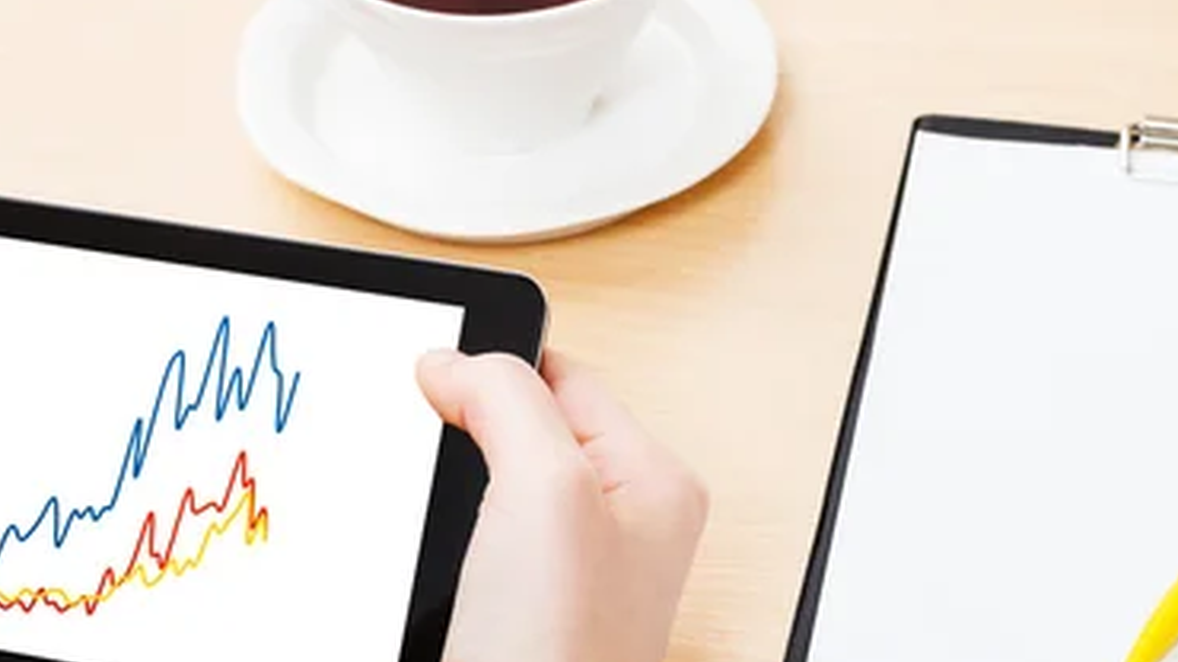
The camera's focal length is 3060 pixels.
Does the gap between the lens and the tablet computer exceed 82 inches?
No
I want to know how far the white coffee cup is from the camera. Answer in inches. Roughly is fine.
36
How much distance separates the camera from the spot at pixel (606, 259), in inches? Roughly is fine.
38
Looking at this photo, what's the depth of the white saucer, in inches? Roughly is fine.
38
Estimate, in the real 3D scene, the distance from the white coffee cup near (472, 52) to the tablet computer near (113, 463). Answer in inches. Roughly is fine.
6
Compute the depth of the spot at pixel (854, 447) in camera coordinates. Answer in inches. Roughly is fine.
35
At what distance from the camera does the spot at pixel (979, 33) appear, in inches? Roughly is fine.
40
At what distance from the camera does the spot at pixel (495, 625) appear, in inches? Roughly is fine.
33
